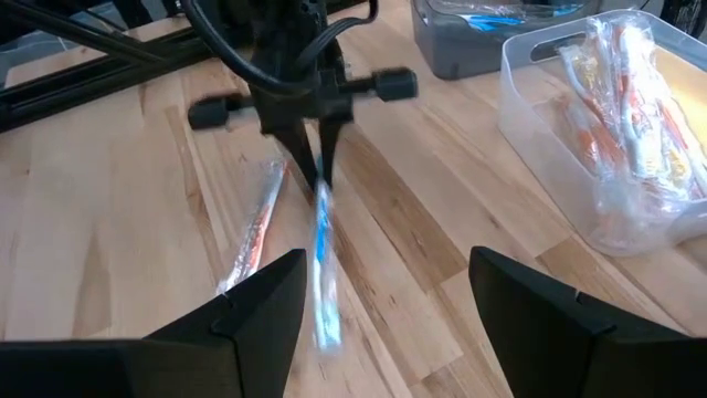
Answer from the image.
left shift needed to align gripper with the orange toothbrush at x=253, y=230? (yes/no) Yes.
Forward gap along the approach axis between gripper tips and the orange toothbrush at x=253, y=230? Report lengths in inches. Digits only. 7.5
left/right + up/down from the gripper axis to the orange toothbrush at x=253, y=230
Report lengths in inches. left by 4.2; down by 3.3
